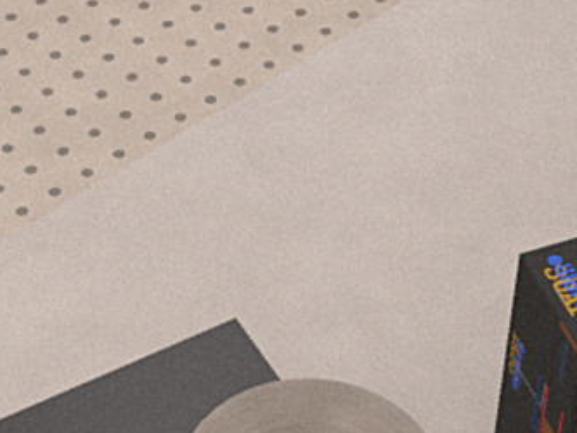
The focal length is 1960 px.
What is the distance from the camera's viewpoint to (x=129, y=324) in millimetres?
1238

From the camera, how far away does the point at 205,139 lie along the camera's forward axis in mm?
1351

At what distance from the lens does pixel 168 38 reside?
2662 mm

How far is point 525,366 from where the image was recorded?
1044mm

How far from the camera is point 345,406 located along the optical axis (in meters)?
1.18

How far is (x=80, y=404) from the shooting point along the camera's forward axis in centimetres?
119.4
